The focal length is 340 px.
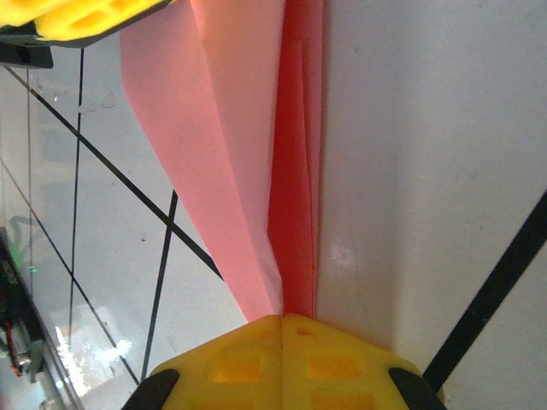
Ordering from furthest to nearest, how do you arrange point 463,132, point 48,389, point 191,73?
1. point 48,389
2. point 191,73
3. point 463,132

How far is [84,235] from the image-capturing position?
0.203m

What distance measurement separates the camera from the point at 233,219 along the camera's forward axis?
0.102 m

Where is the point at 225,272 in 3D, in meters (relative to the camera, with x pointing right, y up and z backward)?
(-0.016, -0.021, -0.110)

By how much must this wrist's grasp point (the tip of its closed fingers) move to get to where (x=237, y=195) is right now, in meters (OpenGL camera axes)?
(-0.013, 0.038, -0.005)

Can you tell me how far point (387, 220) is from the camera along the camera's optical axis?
73 millimetres

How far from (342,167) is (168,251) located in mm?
87

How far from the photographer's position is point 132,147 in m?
0.147

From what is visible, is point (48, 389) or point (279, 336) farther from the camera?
point (48, 389)

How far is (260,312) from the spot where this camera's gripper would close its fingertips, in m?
0.010

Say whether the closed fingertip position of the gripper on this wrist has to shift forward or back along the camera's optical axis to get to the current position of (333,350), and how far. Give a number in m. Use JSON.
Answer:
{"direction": "back", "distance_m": 0.023}

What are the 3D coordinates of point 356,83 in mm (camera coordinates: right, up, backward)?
(18, 27, -74)

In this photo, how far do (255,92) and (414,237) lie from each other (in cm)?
5.2

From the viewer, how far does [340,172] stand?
0.079m

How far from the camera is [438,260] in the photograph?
0.220 ft

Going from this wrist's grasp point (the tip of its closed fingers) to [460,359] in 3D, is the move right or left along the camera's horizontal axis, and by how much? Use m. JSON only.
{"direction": "right", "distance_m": 0.035}

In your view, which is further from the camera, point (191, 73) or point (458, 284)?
point (191, 73)

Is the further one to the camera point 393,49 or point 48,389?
point 48,389

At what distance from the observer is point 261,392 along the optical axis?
57 millimetres

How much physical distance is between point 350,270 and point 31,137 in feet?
0.911

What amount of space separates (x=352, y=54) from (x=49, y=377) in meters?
0.393

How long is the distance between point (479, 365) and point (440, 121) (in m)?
0.047

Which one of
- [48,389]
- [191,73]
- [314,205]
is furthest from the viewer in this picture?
[48,389]

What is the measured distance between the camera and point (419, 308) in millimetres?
71

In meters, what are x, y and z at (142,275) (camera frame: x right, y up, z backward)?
(-0.061, -0.031, -0.157)

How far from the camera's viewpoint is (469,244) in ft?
0.205

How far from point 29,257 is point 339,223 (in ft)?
1.114
